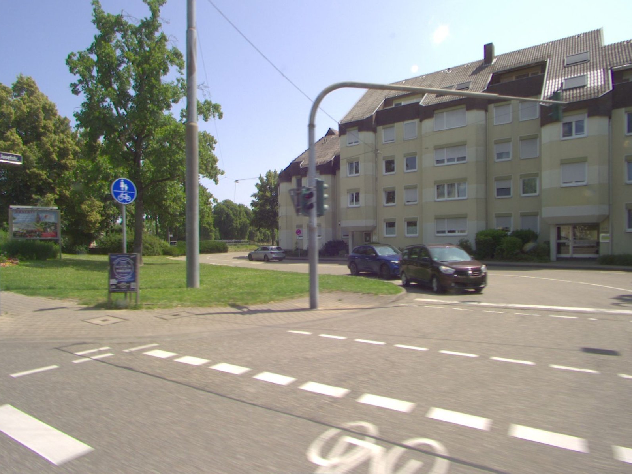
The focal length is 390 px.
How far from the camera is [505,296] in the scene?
12.1 meters

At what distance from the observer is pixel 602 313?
8936mm

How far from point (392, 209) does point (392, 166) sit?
605 centimetres

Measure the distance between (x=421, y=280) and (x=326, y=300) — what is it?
5056mm

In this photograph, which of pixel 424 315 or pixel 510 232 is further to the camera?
pixel 510 232

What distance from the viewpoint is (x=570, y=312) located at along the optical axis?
357 inches

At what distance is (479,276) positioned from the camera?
41.3 feet

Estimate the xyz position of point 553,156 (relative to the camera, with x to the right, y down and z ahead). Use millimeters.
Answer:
(14506, -4749, 23707)

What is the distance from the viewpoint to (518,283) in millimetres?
15836

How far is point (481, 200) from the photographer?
2948cm

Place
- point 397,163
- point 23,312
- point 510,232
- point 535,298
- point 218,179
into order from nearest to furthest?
1. point 23,312
2. point 535,298
3. point 510,232
4. point 397,163
5. point 218,179

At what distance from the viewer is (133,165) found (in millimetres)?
25249

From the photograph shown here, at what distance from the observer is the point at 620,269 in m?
19.0

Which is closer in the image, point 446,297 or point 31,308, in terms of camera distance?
point 31,308

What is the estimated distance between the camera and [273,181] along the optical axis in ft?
228

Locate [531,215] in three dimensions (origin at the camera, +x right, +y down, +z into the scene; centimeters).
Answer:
(1585, -152, 2848)

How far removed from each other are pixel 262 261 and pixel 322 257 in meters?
6.27

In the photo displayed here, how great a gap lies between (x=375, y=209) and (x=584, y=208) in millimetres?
16325

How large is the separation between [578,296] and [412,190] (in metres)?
22.8

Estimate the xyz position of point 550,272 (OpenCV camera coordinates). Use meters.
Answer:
(11.74, 1.73, 19.37)

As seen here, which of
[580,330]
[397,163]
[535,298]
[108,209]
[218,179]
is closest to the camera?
[580,330]

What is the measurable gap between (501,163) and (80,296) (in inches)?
1143

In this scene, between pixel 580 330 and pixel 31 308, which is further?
pixel 31 308
